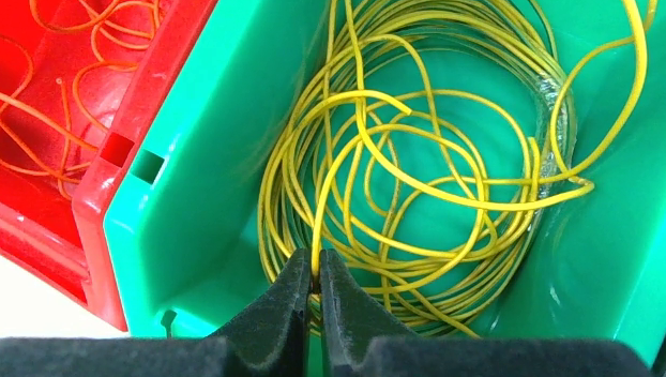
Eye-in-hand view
### I'd like to know how much farther the spot at pixel (305, 90) is than the spot at pixel (198, 156) from where the camera is. No need to be exact.
That's about 5 centimeters.

### Compute the depth of the spot at pixel (526, 325) in camera coordinates. No need to be exact.
Looks like 14 centimeters.

### Which is further into the scene, the spot at pixel (126, 239) or the spot at pixel (406, 368)?
It's the spot at pixel (126, 239).

### Which is nearest the camera out of the spot at pixel (100, 334) and the spot at pixel (50, 226)?
The spot at pixel (50, 226).

### How far from the spot at pixel (406, 368) is the spot at pixel (50, 226)? No need to be exact.
They're about 15 centimeters apart.

### If you stretched a string from the spot at pixel (100, 334) straight to the spot at pixel (198, 156), how long would it be? No need to be exact.
approx 11 centimeters

### Tell me the distance between the spot at pixel (526, 325) and the spot at pixel (305, 90). No need to be exact.
Roughly 11 centimeters in a straight line.

